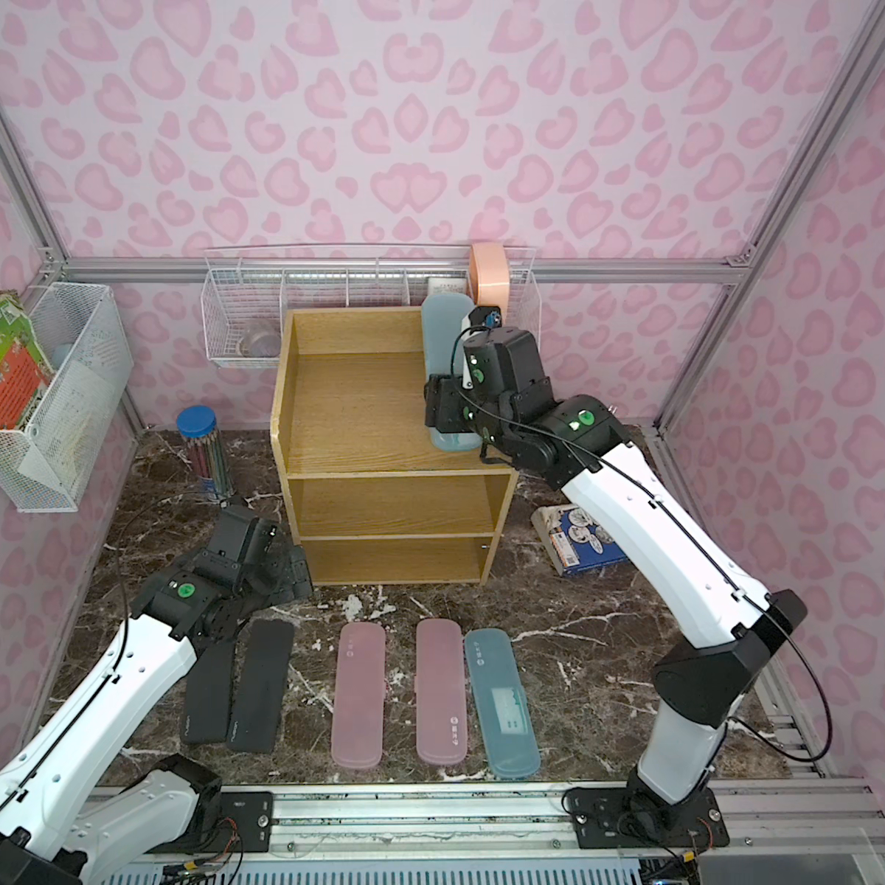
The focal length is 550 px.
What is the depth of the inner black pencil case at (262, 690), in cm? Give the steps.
Physical span ≈ 19.9 cm
Edges: (249, 754), (276, 625)
Span in pixels = √((276 − 249)² + (754 − 625)²) = 132 px
Distance = focal length × physical span ÷ span in pixels = 550 × 19.9 ÷ 132 = 82.9 cm
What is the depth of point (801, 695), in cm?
89.7
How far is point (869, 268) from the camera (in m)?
0.769
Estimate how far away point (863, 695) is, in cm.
78.6
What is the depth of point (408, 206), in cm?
91.8
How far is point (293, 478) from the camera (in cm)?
73.7
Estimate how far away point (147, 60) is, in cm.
75.9
